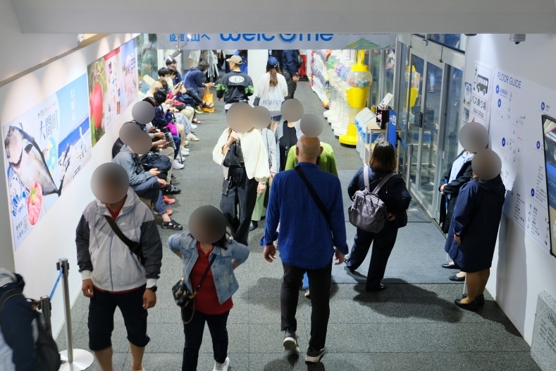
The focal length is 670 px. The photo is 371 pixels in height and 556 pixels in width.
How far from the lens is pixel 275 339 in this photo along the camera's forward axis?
531cm

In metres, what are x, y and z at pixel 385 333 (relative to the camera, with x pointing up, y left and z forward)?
(-1.20, -0.87, 5.46)

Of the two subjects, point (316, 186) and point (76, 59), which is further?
point (76, 59)

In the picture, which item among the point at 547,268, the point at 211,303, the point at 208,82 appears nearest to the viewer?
the point at 211,303

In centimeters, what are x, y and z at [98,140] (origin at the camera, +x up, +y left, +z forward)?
(49, 195, 716)

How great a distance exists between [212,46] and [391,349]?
151 inches

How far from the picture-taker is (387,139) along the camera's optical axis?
9.18 meters

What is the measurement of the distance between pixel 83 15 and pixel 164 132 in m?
4.27

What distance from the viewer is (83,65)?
21.2ft

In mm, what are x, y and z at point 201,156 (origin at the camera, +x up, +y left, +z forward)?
(470, 1252, 10914)

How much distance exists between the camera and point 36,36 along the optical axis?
4986mm

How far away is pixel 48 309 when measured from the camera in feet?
13.1

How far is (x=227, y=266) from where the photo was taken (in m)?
4.12

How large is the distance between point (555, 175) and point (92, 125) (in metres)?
4.48

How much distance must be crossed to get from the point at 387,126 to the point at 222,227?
18.6 feet

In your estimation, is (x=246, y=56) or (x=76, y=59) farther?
(x=246, y=56)

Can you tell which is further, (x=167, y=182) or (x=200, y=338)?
(x=167, y=182)

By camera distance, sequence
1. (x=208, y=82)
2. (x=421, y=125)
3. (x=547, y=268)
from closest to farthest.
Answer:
(x=547, y=268)
(x=421, y=125)
(x=208, y=82)

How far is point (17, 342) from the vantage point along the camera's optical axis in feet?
10.6

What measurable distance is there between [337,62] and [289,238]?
28.3ft

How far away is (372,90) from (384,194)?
6423 millimetres

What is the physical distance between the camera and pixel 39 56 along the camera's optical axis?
5.10 meters

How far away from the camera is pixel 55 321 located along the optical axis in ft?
17.4
